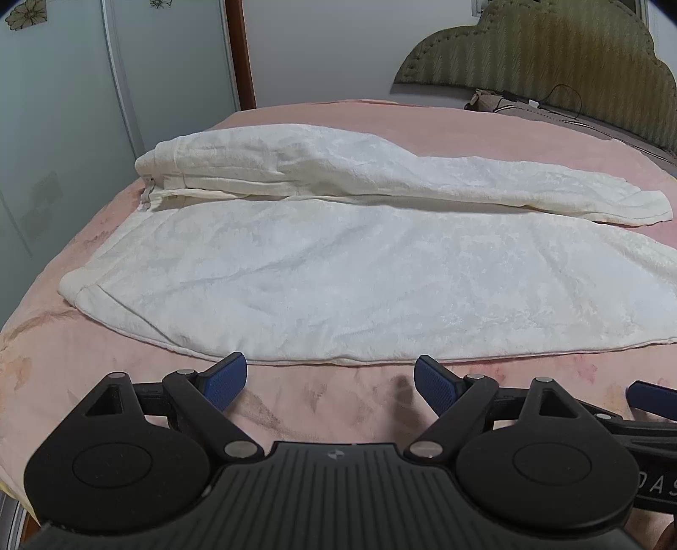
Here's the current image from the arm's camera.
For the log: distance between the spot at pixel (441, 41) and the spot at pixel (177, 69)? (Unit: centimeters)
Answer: Around 114.1 centimeters, point to point.
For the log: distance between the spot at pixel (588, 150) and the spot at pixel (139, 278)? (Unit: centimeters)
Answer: Around 72.9 centimeters, point to point.
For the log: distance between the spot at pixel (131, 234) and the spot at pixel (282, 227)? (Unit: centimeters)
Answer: Around 17.5 centimeters, point to point.
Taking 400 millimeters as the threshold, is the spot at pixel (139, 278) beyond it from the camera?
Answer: no
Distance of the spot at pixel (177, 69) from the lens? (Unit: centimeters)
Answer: Around 87.5 centimeters.
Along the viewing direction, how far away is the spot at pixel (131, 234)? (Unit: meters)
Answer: The spot at pixel (131, 234) sits about 0.291 meters away.
